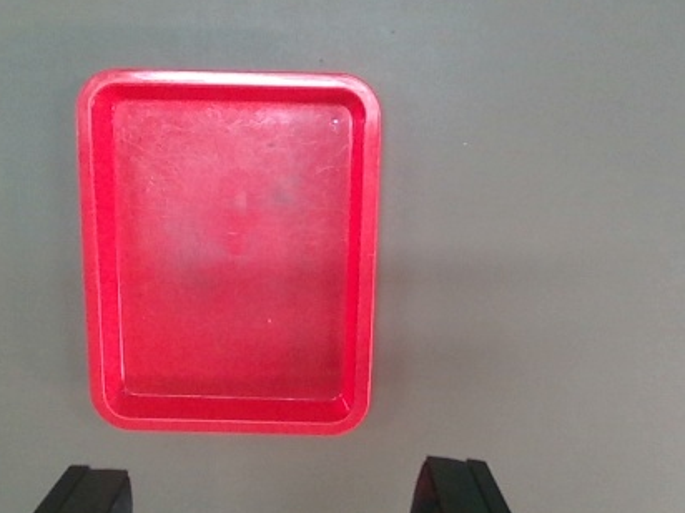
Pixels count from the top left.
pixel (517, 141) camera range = 59.5 cm.
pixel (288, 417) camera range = 61.4 cm.
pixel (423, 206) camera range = 60.3 cm.
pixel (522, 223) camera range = 60.9 cm.
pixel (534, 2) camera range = 57.3 cm.
